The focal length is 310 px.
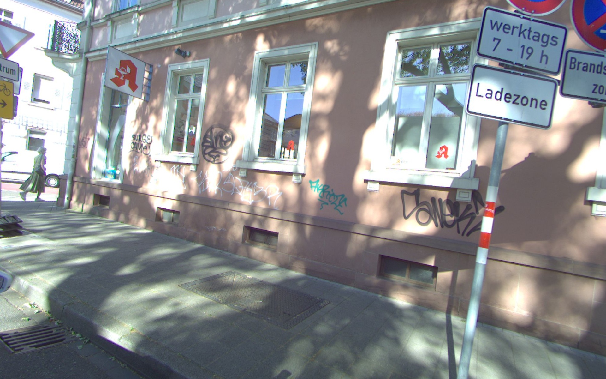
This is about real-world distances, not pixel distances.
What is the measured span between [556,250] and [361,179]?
95.2 inches

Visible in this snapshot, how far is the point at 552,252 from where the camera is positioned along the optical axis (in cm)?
349

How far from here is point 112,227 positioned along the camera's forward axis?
6.96 m

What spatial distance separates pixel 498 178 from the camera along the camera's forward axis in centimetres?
379

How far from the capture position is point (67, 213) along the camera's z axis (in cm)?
828

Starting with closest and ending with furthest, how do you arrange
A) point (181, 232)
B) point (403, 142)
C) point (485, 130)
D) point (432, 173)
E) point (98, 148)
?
point (485, 130) → point (432, 173) → point (403, 142) → point (181, 232) → point (98, 148)

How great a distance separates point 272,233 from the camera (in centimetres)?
548

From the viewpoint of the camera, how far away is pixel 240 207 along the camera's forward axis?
18.6 ft

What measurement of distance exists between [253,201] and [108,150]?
222 inches

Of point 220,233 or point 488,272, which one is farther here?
point 220,233

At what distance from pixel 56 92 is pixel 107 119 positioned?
19.0m

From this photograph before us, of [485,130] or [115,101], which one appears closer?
[485,130]

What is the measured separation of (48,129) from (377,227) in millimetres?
26609

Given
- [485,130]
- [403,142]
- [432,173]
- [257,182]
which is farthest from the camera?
[257,182]

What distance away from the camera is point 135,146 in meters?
7.50

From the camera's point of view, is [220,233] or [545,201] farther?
[220,233]

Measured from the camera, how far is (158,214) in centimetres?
696

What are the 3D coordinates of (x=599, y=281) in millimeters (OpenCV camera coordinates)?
(3049, 828, 3216)

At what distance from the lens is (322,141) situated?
5.01 meters

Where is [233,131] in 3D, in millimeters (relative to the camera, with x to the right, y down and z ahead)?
(-1351, -1211, 5934)

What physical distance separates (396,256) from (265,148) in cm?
327

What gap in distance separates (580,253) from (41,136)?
29237 millimetres

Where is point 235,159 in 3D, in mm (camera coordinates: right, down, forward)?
(-1295, -702, 5887)
